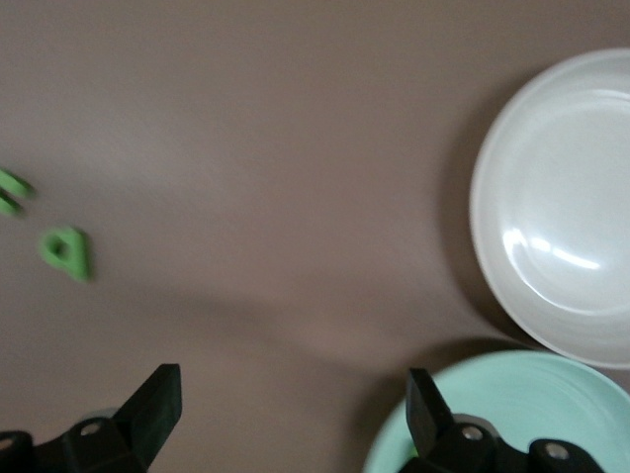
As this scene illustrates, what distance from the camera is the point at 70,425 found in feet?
0.821

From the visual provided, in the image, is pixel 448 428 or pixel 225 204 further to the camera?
pixel 225 204

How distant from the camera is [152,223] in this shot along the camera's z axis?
9.86 inches

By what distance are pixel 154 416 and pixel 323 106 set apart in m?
0.202

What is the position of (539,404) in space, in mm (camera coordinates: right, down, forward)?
(152, 114, 255)

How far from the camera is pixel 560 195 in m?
0.256

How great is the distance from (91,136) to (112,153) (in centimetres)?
1.7

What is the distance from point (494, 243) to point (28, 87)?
1.038 feet

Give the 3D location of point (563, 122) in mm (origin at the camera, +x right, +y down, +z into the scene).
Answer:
(166, -76, 253)

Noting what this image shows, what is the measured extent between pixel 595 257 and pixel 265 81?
0.252 m

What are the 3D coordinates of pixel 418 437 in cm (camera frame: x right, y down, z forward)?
(3.5, 6.9, 12.9)

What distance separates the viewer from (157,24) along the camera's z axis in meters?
0.249

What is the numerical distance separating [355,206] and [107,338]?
0.185m

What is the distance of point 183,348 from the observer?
0.827ft

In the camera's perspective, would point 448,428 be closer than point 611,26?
Yes

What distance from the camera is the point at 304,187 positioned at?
0.832ft

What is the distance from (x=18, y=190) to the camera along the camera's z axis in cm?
24.2

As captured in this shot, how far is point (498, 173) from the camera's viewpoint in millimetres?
248

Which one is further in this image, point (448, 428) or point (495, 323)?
point (495, 323)

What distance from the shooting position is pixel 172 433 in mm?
252

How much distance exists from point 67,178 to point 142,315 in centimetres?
10.1
